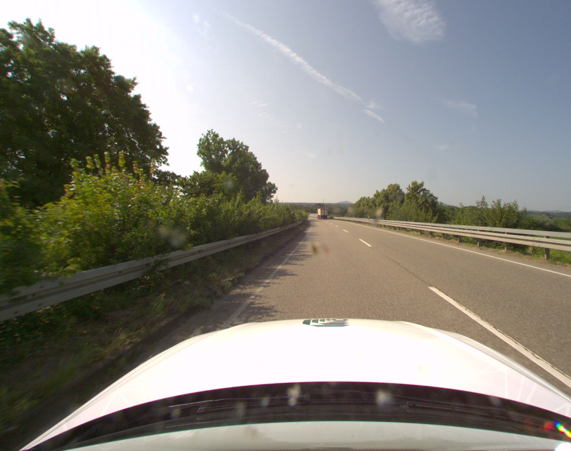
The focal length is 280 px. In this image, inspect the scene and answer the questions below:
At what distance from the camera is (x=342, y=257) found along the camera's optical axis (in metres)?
9.86

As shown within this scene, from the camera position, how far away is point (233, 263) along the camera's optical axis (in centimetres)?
807

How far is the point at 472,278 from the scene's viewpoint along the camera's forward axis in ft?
19.1

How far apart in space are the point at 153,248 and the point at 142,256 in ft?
1.04

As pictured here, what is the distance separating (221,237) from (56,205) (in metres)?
4.31

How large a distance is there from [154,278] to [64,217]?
8.96ft

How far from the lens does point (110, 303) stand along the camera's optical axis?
448cm

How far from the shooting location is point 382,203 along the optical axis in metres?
58.4

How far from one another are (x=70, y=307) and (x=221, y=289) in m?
2.37

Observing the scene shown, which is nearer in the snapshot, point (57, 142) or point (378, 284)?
point (378, 284)

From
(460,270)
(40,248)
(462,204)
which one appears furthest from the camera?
(462,204)

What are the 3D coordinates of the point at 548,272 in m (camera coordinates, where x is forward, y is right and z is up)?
(6.09, 6.55, -1.15)

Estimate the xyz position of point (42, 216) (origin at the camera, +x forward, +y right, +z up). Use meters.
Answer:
(3.40, -2.60, 0.11)

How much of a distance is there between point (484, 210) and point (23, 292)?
793 inches

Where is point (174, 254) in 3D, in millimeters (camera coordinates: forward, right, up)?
(5989, -2194, -562)

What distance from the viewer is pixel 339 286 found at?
233 inches

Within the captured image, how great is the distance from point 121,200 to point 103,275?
47.0 inches

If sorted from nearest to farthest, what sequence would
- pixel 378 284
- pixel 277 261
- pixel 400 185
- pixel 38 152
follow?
pixel 378 284 → pixel 277 261 → pixel 38 152 → pixel 400 185

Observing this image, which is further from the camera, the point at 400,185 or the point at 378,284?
the point at 400,185

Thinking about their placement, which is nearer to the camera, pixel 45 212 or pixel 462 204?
pixel 45 212

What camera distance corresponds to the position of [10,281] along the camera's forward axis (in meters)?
2.92

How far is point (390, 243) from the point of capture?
13.5 m

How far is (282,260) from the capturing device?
976 cm
